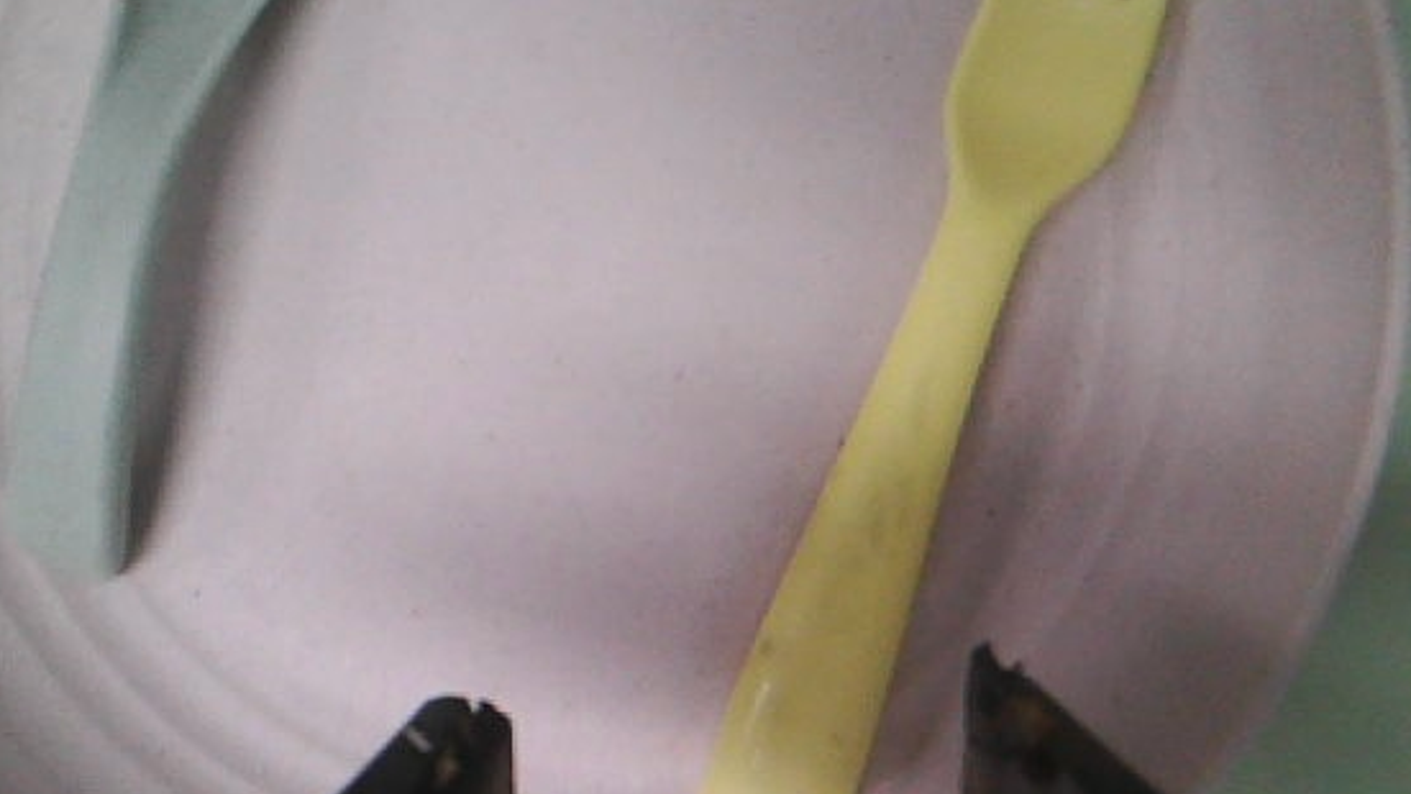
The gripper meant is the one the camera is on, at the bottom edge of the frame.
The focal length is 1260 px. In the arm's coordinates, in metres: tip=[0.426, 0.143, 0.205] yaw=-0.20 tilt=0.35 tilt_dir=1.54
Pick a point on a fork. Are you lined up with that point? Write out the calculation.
Fork: at (1053, 67)
Where the gripper would land: (764, 642)
Error right in the picture ≈ 0.043 m
Error up in the picture ≈ 0.081 m
Picture right, in the arm's axes = (cos(yaw), sin(yaw)) = (cos(-0.20), sin(-0.20)) = (0.980, -0.199)
Picture up, in the arm's axes = (-sin(yaw), cos(yaw)) = (0.199, 0.980)
Move = error right × picture right + error up × picture up = 0.043 × (0.980, -0.199) + 0.081 × (0.199, 0.980) = (0.058, 0.071) m
Target = tip + move = (0.426, 0.143) + (0.058, 0.071) = (0.484, 0.214) m
Distance to move = √(0.058² + 0.071²) = 0.092 m
Lined up (within 0.02 m)? 0.092 ≥ 0.02, so no
